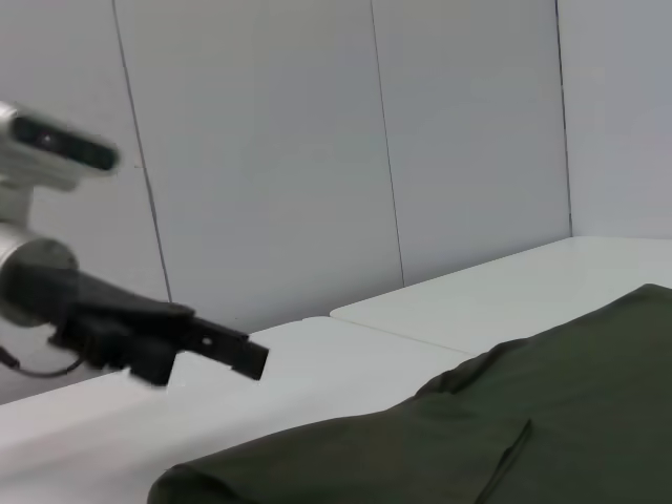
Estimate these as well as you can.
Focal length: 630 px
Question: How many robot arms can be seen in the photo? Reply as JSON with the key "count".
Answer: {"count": 1}

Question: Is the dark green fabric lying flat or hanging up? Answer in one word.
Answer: Flat

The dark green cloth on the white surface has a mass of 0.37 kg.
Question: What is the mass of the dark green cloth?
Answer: The dark green cloth has a mass of 0.37 kg.

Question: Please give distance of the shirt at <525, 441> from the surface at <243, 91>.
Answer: 65.5 cm

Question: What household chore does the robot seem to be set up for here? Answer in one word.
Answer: Folding

